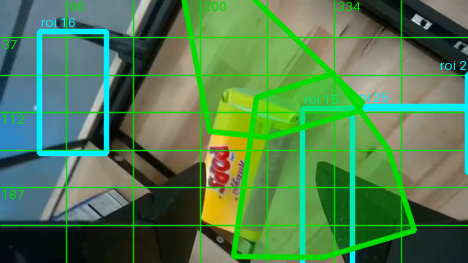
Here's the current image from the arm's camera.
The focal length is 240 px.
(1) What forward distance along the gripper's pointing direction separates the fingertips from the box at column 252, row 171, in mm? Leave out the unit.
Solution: 7
